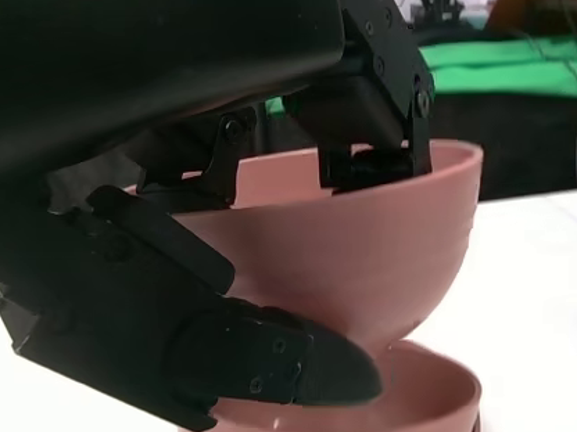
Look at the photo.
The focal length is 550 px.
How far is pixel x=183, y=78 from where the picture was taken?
2.9 in
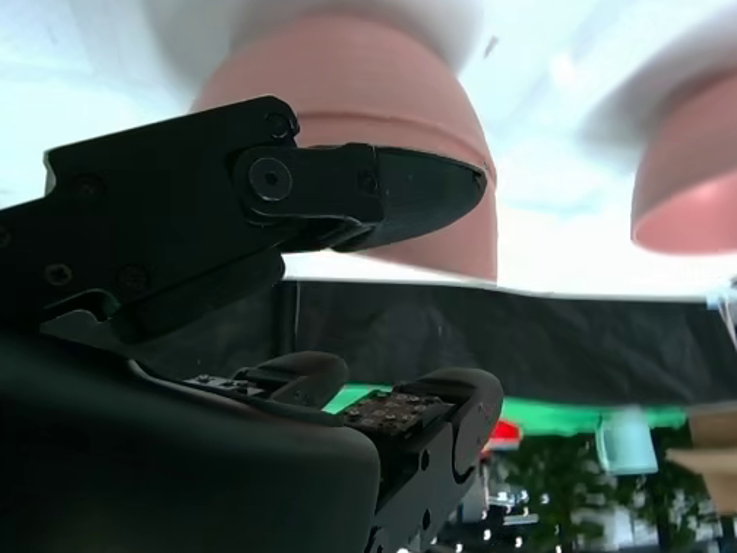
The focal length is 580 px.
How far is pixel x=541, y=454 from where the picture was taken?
139.0 in
